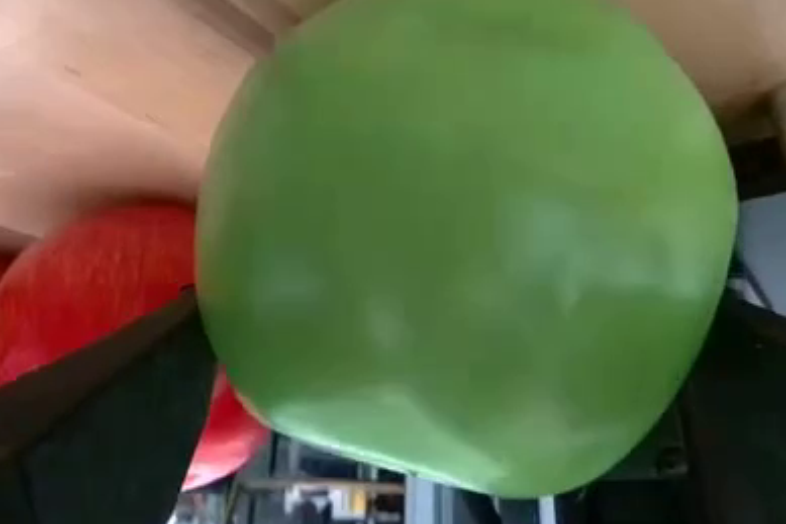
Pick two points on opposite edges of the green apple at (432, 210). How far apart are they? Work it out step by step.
Real size ≈ 6.8 cm
Edges: (213, 151), (720, 289)
Size in pixels = √((720 − 213)² + (289 − 151)²) = 525 px
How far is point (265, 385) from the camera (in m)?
0.083
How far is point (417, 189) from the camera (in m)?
0.073
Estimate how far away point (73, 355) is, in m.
0.077
